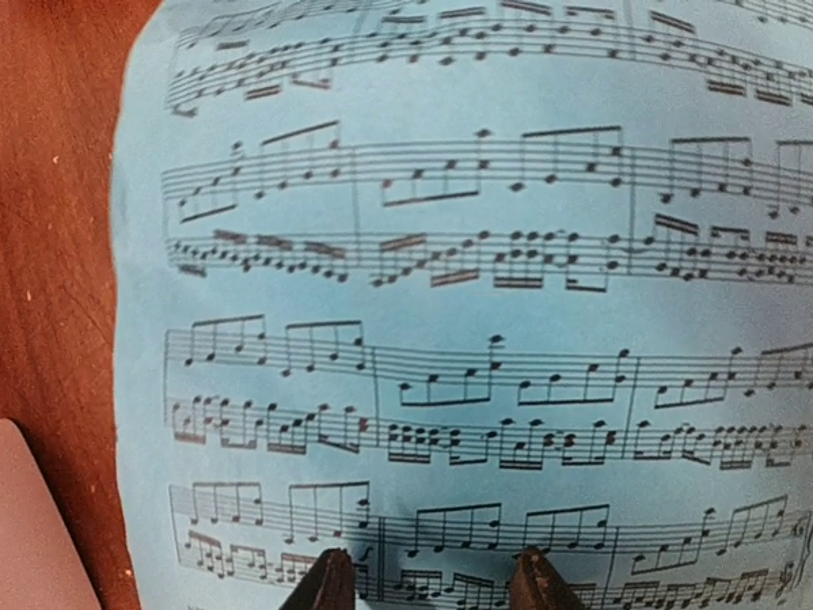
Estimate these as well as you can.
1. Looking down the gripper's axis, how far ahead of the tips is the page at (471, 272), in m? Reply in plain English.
Still 0.027 meters.
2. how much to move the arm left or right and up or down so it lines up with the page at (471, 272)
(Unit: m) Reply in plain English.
I'd say 0.008 meters to the right and 0.059 meters up.
